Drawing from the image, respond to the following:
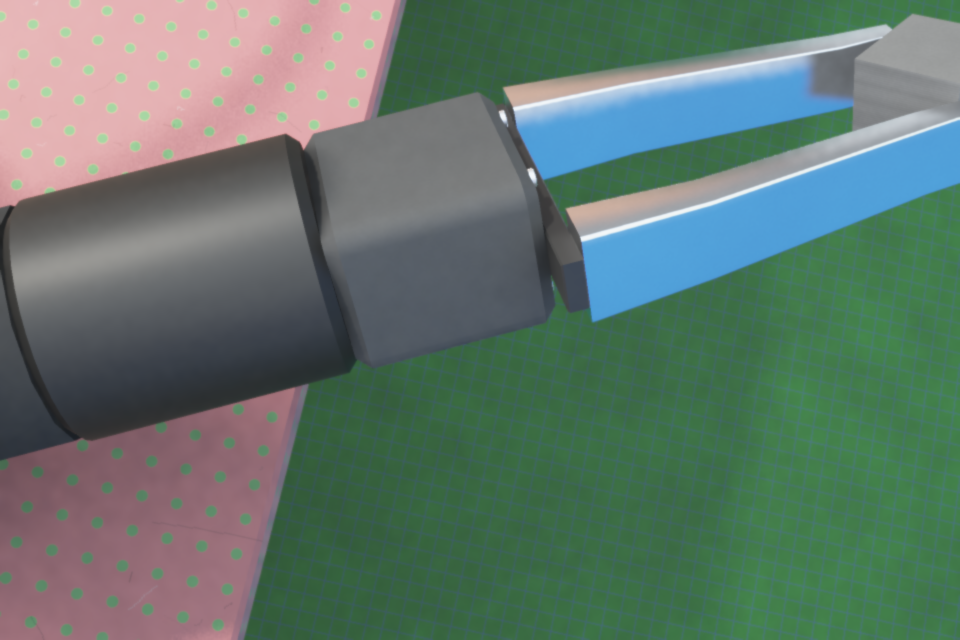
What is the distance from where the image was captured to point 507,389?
1046 millimetres

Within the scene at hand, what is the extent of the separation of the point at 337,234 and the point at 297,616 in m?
0.760

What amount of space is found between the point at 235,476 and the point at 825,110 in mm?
227

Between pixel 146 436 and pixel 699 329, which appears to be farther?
pixel 699 329

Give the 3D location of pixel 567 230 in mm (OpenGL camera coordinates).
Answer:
(22, 23, -301)

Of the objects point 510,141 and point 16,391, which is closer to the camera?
point 16,391

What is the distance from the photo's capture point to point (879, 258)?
110.4cm

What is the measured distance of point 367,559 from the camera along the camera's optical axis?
1.006 metres

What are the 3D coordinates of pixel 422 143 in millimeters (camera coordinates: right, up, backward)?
(-15, 47, -317)

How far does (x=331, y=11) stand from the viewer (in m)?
0.444

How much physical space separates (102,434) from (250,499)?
0.331 ft

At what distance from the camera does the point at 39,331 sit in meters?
0.288

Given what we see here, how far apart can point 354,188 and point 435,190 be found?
22mm

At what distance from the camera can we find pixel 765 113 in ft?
1.171

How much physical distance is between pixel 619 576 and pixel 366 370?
0.283 m

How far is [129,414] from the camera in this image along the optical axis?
30.5 cm

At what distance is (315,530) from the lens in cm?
100.7

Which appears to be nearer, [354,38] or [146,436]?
[146,436]

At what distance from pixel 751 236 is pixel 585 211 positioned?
44 mm

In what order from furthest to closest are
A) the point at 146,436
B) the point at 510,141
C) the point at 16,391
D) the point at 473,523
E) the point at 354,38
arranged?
the point at 473,523 → the point at 354,38 → the point at 146,436 → the point at 510,141 → the point at 16,391

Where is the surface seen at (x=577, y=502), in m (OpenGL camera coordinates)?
(0.085, -0.159, -1.032)

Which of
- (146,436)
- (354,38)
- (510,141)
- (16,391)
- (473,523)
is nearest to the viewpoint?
(16,391)

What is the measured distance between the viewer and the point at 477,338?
31.6 cm
